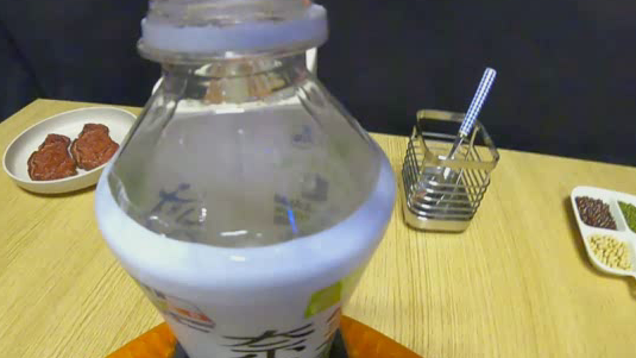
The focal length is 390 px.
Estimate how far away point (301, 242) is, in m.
0.065
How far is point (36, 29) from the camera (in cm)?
68.1
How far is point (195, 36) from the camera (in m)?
0.061
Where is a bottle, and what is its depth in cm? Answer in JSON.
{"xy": [246, 189], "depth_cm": 6.5}
